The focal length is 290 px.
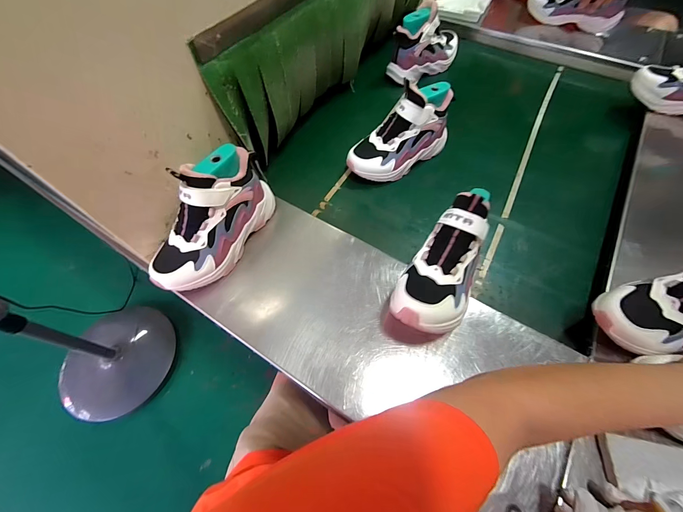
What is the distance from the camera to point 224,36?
396mm

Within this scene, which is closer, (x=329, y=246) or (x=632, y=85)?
(x=329, y=246)

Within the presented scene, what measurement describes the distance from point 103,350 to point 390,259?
3.848ft

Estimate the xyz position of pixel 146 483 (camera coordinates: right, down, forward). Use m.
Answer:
(-0.680, 0.792, 1.021)

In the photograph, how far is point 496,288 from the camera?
482 mm

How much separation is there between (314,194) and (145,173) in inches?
11.13

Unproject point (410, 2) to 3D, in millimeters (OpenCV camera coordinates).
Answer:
(186, -683, 792)

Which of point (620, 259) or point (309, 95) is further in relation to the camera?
point (309, 95)

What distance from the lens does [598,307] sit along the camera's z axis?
15.35 inches

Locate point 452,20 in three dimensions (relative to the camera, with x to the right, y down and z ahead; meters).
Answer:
(0.324, -0.689, 0.857)

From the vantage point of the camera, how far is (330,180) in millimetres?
611

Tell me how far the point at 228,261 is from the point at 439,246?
1.038 ft

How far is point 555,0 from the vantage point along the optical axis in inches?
30.33

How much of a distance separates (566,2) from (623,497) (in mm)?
1059

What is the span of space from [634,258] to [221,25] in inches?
28.07

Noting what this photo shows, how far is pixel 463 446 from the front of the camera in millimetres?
197

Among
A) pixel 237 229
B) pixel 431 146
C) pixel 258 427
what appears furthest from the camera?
pixel 431 146

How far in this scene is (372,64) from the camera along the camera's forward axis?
0.766 m

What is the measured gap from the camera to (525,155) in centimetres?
63.3

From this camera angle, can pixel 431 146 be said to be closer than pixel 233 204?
No

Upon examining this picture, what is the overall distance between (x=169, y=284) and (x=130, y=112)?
0.224m

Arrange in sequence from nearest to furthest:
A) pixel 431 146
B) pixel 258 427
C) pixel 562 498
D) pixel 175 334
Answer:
1. pixel 562 498
2. pixel 258 427
3. pixel 431 146
4. pixel 175 334

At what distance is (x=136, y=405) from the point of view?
1.097m
